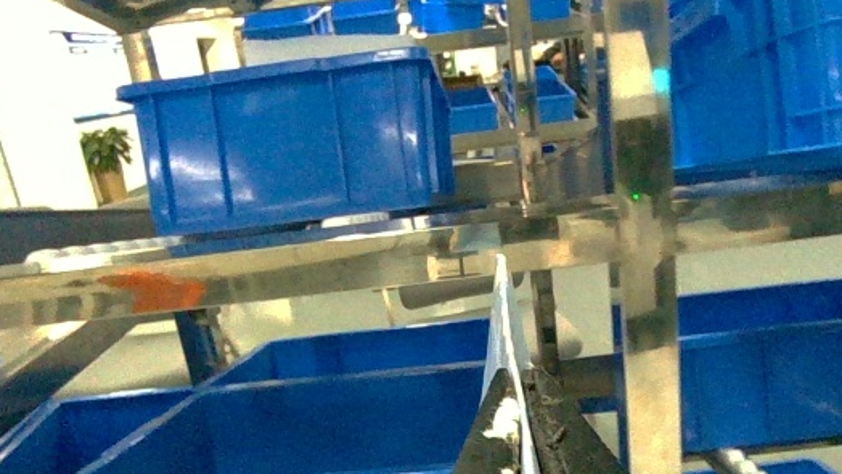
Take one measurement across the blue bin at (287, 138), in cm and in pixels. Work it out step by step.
Physical span ~ 17.0 cm
Opposite edges: (279, 62), (297, 220)
Span in the image = sqrt((297 - 279)**2 + (220 - 62)**2) = 159 px
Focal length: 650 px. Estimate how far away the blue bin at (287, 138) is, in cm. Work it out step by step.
Depth = focal length * physical span / span in the image = 650 * 17.0 / 159 = 69.5 cm
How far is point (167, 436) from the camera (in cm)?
78.7
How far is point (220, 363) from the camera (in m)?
1.200
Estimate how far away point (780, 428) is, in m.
0.913
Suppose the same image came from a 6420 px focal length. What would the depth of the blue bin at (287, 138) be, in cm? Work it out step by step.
Depth = focal length * physical span / span in the image = 6420 * 17.0 / 159 = 686.4 cm
